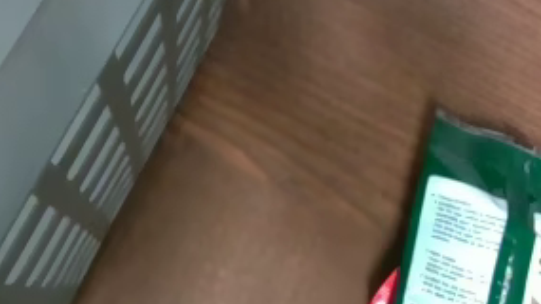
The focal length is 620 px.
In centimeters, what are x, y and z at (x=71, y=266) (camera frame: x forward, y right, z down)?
(29.2, -9.2, 5.4)

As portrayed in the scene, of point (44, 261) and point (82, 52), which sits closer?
point (82, 52)

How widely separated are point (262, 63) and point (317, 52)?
0.038m

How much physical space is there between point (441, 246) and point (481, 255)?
25 mm

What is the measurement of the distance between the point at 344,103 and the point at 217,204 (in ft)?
0.354

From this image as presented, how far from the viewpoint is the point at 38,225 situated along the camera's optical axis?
20.8 cm

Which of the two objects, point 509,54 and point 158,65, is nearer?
point 158,65

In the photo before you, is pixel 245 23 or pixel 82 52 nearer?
pixel 82 52

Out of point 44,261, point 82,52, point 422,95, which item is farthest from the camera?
point 422,95

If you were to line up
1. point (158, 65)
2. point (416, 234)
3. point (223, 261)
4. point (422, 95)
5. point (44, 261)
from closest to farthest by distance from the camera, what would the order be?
point (44, 261), point (158, 65), point (416, 234), point (223, 261), point (422, 95)

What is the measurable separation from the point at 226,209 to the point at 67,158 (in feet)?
0.629

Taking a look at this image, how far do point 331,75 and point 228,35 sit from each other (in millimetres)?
73

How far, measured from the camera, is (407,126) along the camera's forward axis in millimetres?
413

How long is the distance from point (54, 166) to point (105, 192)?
96 mm

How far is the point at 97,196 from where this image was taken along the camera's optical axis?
274mm

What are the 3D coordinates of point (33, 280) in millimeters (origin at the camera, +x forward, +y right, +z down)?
(233, -87, 48)

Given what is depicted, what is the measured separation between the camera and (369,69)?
1.382 feet

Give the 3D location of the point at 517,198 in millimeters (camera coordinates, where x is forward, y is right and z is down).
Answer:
(363, 151, 28)

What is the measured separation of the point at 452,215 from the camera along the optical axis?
0.356 meters

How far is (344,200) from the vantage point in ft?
1.298

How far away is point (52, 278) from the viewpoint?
10.43 inches

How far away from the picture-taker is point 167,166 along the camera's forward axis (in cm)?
39.4

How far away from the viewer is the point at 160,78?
285 millimetres
